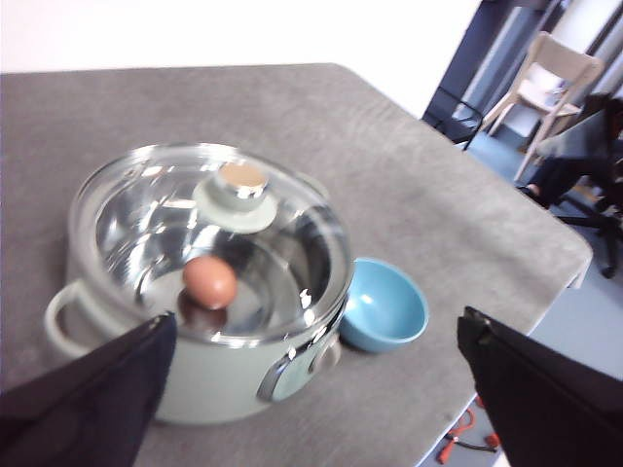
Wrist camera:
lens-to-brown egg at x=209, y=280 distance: 16 inches.
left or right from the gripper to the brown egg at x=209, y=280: Left.
